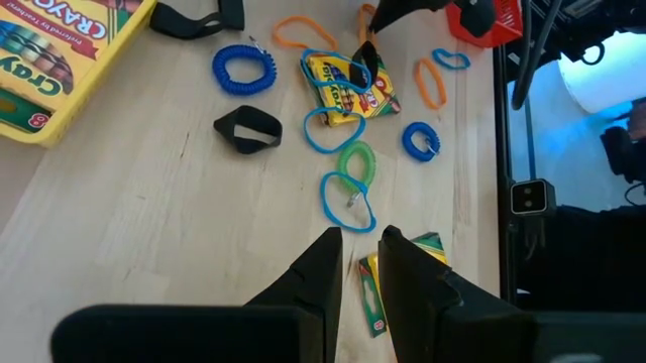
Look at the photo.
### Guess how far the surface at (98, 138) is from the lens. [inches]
around 8.5 in

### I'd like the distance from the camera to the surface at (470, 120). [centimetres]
around 44.8 cm

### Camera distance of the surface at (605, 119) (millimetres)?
around 2947 mm

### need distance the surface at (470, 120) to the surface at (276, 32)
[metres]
around 0.288 m

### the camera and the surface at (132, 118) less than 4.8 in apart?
nope

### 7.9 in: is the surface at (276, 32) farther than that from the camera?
yep

